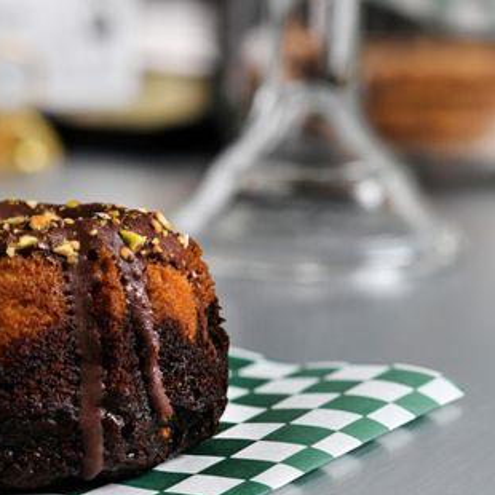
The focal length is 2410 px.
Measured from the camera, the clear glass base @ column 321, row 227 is 103 centimeters away.
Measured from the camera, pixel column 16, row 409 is 65 centimeters away.
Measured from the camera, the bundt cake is 65 centimeters away.
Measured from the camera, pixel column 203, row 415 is 68 centimeters away.
